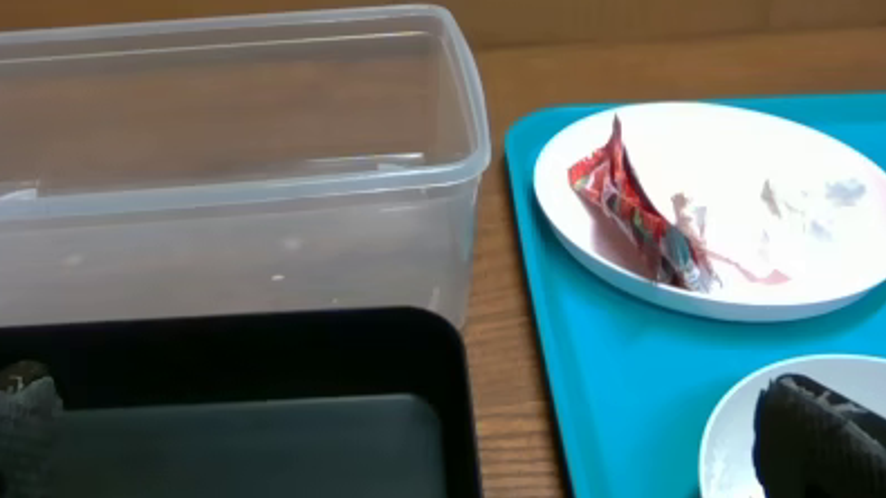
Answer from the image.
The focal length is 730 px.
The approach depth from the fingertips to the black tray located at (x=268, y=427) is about 13.8 cm.
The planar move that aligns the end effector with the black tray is 5.7 cm to the left and 15.3 cm down.
